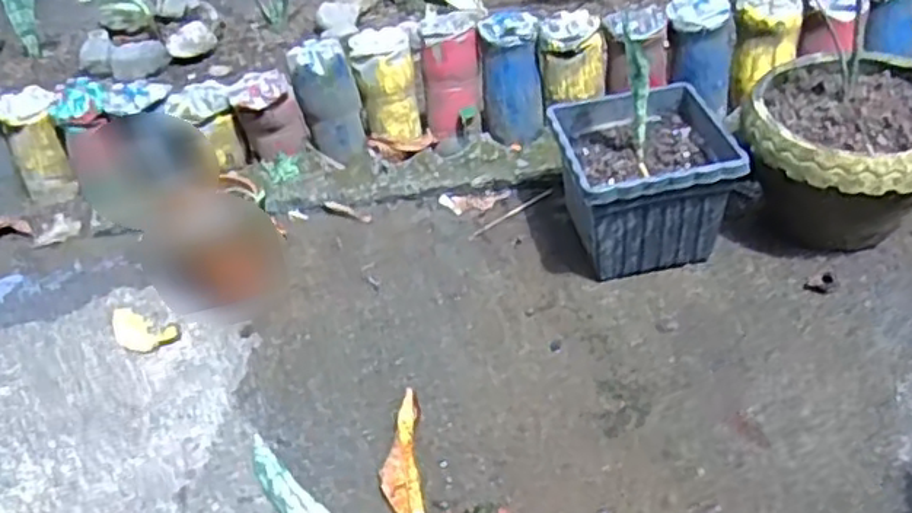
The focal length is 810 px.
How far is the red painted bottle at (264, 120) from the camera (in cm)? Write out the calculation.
Endpoints: (251, 72), (287, 154)
Real size ~ 13.7 cm
Size in pixels = sqrt((287 - 251)**2 + (154 - 72)**2) = 90 px
Depth = focal length * real size / size in pixels = 810 * 13.7 / 90 = 123.3 cm
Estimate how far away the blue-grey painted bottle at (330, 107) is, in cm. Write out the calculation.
Endpoints: (305, 40), (350, 159)
Real size ~ 19.3 cm
Size in pixels = sqrt((350 - 305)**2 + (159 - 40)**2) = 127 px
Depth = focal length * real size / size in pixels = 810 * 19.3 / 127 = 123.1 cm
